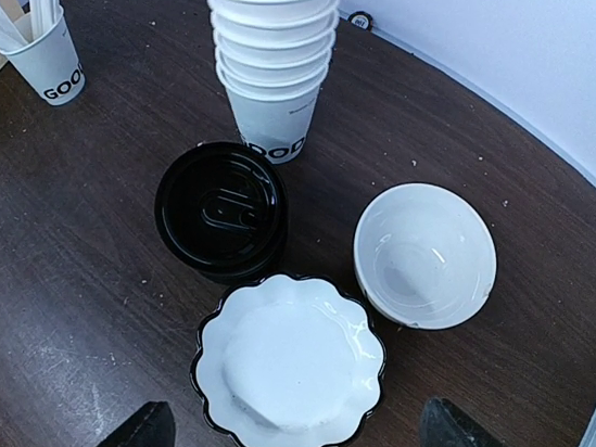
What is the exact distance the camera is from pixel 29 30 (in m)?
0.319

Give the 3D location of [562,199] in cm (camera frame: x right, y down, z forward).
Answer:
(32.1, -3.1, 36.7)

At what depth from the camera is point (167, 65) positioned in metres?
0.417

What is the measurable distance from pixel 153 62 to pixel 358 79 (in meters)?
0.261

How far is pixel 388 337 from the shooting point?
299mm

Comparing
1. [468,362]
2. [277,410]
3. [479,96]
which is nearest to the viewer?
[277,410]

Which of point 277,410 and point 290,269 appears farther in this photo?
point 290,269

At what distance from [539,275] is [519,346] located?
0.266 ft

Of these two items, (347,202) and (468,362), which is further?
(347,202)

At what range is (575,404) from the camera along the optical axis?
27.2 cm

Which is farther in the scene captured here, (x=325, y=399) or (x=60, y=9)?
(x=60, y=9)

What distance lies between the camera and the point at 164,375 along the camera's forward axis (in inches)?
10.91

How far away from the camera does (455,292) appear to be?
0.281m

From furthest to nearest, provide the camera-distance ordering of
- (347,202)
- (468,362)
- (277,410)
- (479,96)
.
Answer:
1. (479,96)
2. (347,202)
3. (468,362)
4. (277,410)

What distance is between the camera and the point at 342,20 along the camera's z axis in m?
0.469

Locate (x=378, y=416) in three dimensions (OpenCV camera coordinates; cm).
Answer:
(6.7, 15.9, 27.2)

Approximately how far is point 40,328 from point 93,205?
13.5 cm

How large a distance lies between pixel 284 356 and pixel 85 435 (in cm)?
19.6

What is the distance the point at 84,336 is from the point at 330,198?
0.266 meters

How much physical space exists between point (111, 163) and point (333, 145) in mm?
238

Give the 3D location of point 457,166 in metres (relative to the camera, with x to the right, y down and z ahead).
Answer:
(0.174, -0.062, 0.373)

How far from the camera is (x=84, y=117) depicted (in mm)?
381

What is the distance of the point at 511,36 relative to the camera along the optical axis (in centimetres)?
36.1
